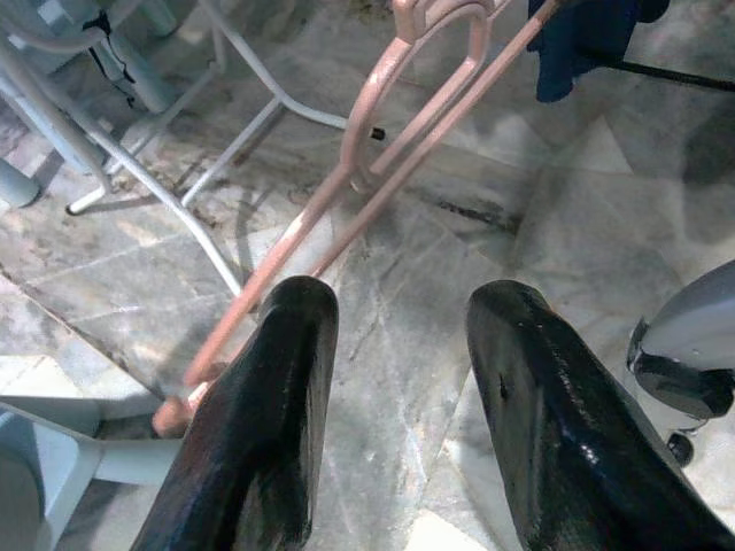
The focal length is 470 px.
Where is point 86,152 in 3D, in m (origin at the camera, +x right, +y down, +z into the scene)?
(-0.540, -0.230, 0.879)

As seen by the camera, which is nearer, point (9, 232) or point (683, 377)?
point (683, 377)

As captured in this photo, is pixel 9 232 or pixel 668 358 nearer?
pixel 668 358

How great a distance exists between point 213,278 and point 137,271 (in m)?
0.196

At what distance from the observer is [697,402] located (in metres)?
0.428

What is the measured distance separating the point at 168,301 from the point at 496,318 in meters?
1.033

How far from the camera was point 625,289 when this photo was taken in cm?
86.5

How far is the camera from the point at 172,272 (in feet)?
3.411

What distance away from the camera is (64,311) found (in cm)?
104.7

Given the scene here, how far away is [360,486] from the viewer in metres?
0.781

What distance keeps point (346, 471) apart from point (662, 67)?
1106 mm

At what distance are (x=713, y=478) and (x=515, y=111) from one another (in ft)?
2.656

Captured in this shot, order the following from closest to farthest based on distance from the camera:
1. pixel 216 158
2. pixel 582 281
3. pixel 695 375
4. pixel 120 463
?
pixel 695 375, pixel 120 463, pixel 582 281, pixel 216 158

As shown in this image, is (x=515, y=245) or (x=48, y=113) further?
(x=515, y=245)

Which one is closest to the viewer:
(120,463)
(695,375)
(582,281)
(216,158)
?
(695,375)

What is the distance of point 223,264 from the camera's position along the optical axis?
936 millimetres

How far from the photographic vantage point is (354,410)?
0.837 metres

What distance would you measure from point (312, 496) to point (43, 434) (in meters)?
0.728

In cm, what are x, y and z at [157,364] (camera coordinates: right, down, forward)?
(-43.5, 18.6, 94.7)

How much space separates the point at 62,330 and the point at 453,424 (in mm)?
865

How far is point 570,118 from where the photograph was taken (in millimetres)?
1053

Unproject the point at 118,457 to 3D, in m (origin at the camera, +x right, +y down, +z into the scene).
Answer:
(-0.372, 0.272, 0.683)

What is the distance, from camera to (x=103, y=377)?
3.140 ft
